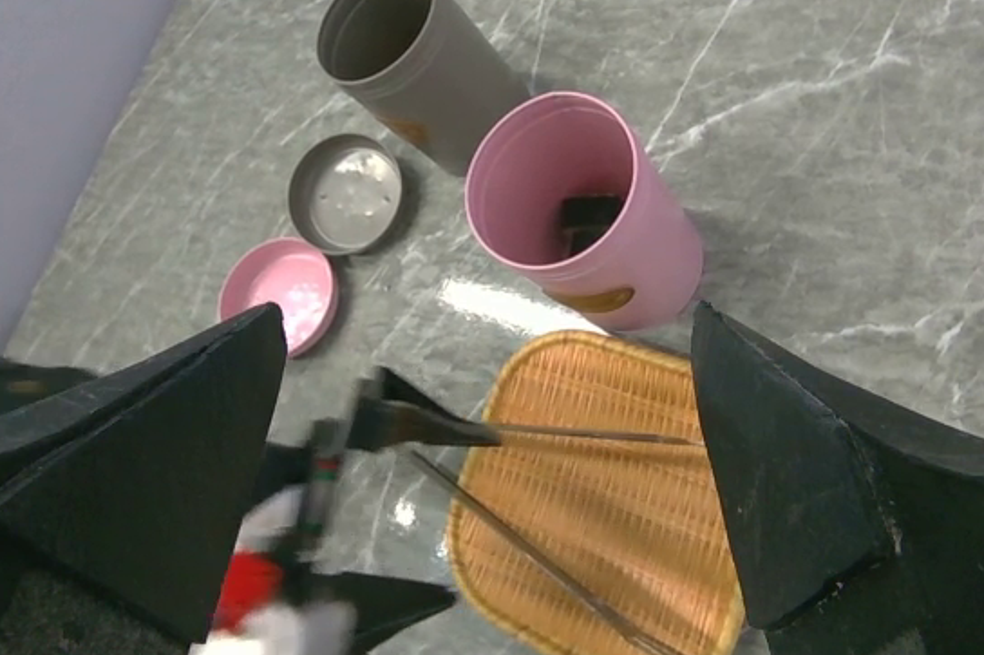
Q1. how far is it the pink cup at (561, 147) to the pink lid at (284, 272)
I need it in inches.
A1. 12.8 inches

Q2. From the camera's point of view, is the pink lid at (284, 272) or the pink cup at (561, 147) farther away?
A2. the pink lid

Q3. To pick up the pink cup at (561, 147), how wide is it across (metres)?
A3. 0.091 metres

